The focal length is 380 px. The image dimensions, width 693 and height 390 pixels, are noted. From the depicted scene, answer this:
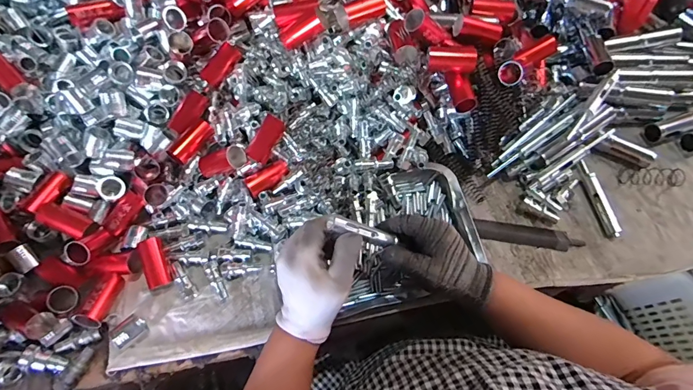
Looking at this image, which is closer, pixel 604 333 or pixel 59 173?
pixel 604 333

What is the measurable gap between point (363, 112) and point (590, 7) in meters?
0.42

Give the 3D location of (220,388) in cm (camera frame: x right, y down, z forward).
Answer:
(-25.4, 38.9, 75.9)

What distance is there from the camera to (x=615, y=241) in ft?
1.66

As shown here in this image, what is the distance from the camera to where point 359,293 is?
1.565ft

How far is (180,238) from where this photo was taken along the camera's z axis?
1.676 ft

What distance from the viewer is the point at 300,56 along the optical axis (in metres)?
0.52

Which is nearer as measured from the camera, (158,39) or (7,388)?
(7,388)

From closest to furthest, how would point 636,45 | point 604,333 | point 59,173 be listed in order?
point 604,333, point 59,173, point 636,45

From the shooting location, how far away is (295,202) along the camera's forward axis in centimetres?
48.5

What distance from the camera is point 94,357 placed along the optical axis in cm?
46.5

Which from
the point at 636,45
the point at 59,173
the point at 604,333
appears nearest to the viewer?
the point at 604,333

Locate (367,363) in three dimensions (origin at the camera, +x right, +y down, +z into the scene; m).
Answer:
(0.030, 0.236, 0.530)

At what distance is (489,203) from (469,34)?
0.24 m

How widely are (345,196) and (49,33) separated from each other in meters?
0.55

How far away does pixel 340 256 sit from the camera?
0.38 metres

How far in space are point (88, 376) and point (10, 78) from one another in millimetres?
419

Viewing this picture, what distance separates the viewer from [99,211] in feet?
1.69

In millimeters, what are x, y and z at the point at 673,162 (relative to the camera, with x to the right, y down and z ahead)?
(479, -48, 554)

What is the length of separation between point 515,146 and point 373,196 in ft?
0.69

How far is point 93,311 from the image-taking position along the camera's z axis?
0.45 meters

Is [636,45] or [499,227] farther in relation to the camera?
[636,45]

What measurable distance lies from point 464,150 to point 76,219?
0.54m
